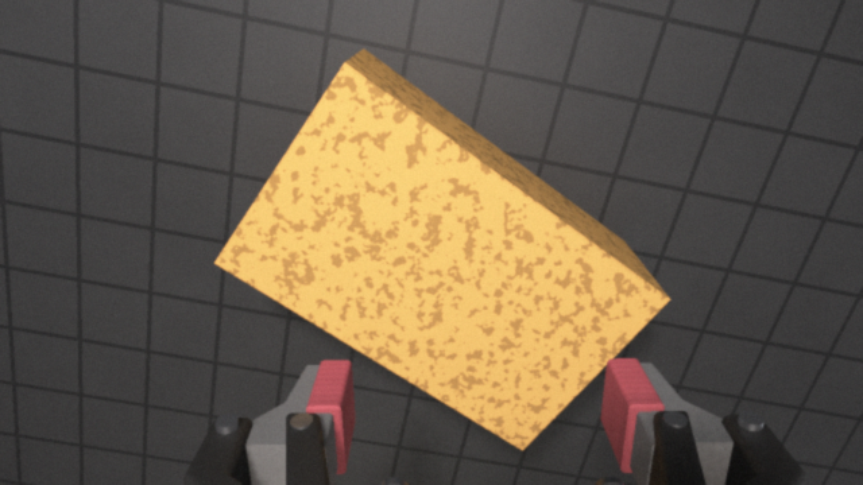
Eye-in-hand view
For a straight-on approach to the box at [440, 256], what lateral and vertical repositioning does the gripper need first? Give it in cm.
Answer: Slide 0.9cm to the left and 1.1cm up.
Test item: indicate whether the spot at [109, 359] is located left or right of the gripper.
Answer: Looks like left.
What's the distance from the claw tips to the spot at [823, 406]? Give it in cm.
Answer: About 22.4cm straight-line.
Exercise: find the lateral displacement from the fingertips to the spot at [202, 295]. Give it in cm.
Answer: 11.1cm to the left, more or less.
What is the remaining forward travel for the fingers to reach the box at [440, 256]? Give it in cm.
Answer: 5.8cm or so.
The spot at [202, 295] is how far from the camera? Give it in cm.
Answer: Depth: 26.4cm.
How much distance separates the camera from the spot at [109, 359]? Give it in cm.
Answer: 27.7cm, roughly.
